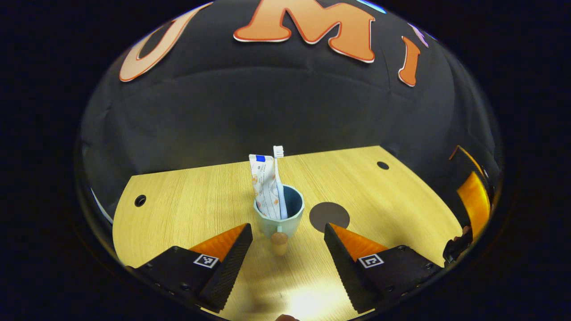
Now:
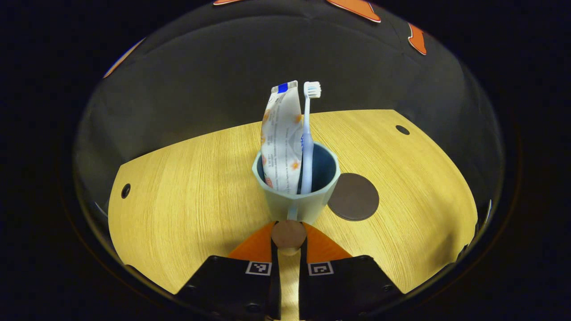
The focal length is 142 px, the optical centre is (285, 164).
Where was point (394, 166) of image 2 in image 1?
[369, 195]
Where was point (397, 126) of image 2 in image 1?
[378, 162]
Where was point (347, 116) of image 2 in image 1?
[334, 157]
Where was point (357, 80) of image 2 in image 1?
[342, 126]
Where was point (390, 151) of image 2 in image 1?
[368, 183]
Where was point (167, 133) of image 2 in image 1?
[187, 157]
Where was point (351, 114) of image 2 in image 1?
[338, 155]
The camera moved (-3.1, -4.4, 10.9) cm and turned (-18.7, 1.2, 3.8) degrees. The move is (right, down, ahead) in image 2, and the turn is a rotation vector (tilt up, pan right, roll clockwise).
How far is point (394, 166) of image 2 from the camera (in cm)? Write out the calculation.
Same point in image 1: (369, 195)
Lens distortion: too large to triangulate
Depth ≈ 31.5 cm
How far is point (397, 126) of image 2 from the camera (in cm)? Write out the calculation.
Same point in image 1: (378, 162)
Lens distortion: too large to triangulate
Depth ≈ 45.4 cm
